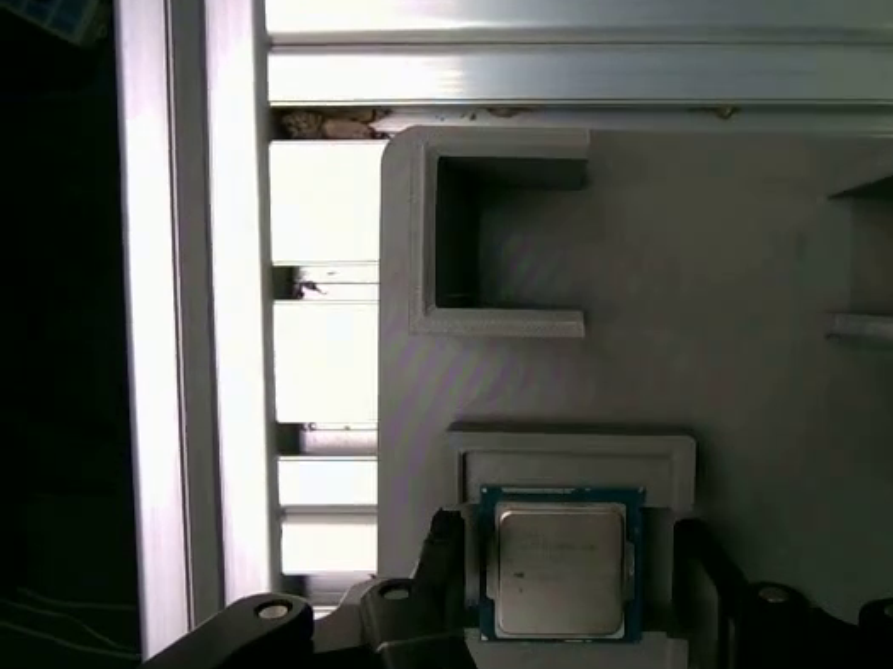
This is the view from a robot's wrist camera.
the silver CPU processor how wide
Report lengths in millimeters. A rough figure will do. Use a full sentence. The physical width of the silver CPU processor comes out to 32 mm.
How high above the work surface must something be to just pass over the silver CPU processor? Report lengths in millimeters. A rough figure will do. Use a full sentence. Measured up from the work surface, the highest point of the silver CPU processor is at 23 mm.
